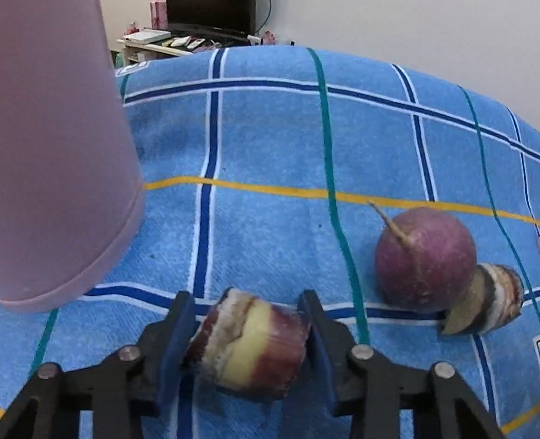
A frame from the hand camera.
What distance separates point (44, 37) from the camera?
5.7 cm
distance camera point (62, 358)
9.3 cm
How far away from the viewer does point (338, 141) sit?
18.4 cm
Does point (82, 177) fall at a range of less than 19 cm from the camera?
yes
